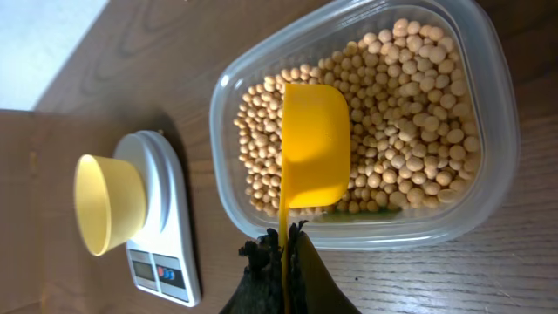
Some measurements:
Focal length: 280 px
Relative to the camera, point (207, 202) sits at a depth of 0.325m.
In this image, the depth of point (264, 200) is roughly 0.191m.
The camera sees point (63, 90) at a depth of 0.687m.
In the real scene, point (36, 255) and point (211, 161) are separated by 0.933m, point to point.
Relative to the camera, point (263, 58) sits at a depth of 0.174m.
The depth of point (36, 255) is 0.878m.
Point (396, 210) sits 0.143m from the camera.
